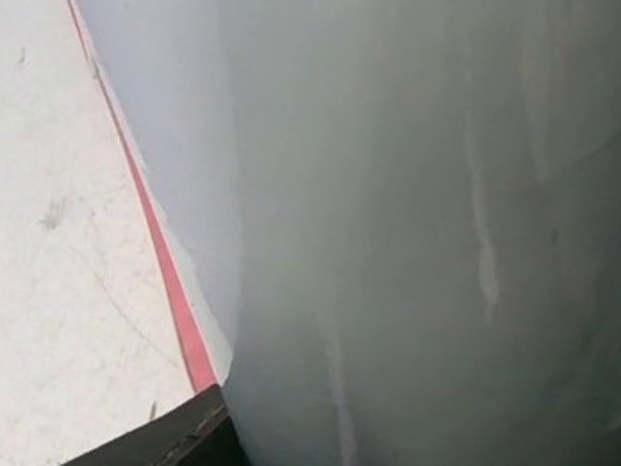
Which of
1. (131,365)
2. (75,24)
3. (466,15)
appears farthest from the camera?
(75,24)

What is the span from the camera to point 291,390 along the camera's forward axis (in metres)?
0.089

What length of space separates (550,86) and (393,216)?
0.019 meters

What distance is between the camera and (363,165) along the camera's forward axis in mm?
70

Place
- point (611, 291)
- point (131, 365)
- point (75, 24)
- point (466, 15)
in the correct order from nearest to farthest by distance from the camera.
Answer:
point (466, 15)
point (611, 291)
point (131, 365)
point (75, 24)

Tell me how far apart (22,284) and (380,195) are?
1.406 feet

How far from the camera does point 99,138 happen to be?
1.508 feet

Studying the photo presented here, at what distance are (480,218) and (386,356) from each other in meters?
0.018

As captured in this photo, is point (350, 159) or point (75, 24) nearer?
point (350, 159)

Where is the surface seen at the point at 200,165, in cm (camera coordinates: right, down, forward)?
(-1.0, -0.6, 7.7)

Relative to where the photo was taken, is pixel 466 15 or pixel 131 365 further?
pixel 131 365

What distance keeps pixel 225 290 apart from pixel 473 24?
39mm

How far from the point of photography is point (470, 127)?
0.068 meters

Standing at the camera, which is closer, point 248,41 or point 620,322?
point 248,41

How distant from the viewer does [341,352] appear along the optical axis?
0.082m

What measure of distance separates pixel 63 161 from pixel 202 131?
41.5 centimetres

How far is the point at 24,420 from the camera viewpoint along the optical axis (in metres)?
0.448

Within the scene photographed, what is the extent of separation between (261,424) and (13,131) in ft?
1.425

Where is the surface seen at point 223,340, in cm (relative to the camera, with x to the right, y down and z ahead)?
(-0.9, 1.2, 9.2)

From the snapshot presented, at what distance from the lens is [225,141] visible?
0.241ft

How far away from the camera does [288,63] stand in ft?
0.219

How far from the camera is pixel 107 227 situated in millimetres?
443

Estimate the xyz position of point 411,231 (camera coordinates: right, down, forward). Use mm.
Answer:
(10, 0, 73)
